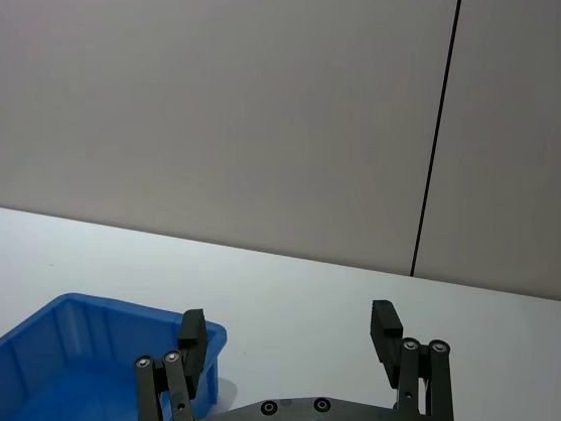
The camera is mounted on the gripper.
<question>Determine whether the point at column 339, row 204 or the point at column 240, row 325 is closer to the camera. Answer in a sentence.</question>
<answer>Of the point at column 339, row 204 and the point at column 240, row 325, nearest the camera position is the point at column 240, row 325.</answer>
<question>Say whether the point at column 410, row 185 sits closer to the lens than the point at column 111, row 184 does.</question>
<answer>yes</answer>
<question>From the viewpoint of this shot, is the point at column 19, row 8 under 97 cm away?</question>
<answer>yes</answer>
